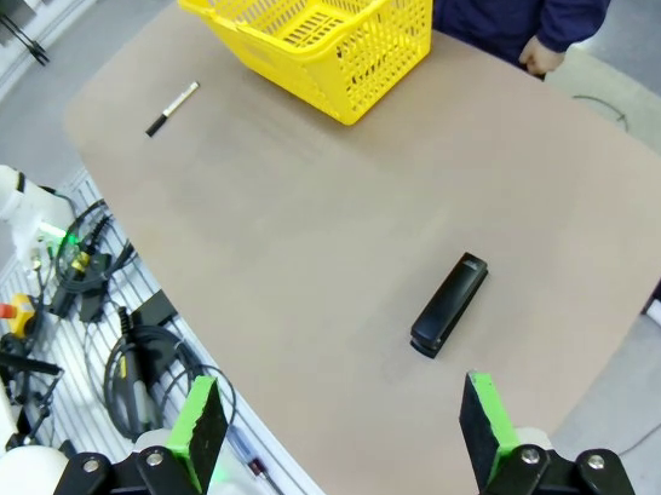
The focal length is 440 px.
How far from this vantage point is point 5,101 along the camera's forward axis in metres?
3.180

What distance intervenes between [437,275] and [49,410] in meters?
0.727

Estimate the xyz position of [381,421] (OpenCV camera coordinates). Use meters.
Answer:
(0.059, 0.198, 0.473)

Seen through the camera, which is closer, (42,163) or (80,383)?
(80,383)

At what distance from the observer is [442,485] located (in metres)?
0.419

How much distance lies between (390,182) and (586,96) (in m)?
1.306

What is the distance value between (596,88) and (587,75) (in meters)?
0.074

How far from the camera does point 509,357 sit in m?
0.439

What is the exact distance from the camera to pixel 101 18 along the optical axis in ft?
9.690

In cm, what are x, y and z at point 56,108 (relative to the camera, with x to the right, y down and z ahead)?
(-194.4, -99.2, 260.9)

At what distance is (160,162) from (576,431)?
3.869 feet

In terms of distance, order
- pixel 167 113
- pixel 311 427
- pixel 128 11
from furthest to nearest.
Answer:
pixel 128 11 → pixel 167 113 → pixel 311 427

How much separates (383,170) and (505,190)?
16.8 cm

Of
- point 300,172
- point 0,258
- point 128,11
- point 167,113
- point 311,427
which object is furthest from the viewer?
point 128,11

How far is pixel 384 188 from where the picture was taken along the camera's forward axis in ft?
1.898

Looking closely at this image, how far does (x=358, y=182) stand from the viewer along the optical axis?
0.600 m

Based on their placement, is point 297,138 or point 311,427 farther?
point 297,138

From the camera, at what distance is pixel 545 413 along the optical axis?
0.402m

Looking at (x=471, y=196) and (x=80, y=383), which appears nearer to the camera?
(x=471, y=196)

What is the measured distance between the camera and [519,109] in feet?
1.745

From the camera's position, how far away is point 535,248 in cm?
46.7

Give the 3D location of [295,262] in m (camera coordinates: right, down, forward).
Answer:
(-0.047, 0.020, 0.599)

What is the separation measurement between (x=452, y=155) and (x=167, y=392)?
1.716 feet
